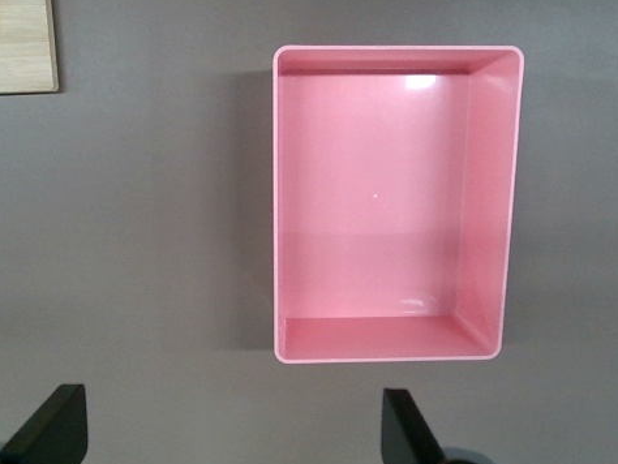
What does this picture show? A pink rectangular bin sits on a plain grey surface, with the corner of a light wooden board at the top left and black gripper fingers at the bottom.
what is distance of the spot at pixel (269, 275) to the camera Around 61.5cm.
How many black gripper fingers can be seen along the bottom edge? Two black gripper fingers can be seen.
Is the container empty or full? The container is empty.
depth from camera for the spot at pixel (12, 312) Around 59.4cm.
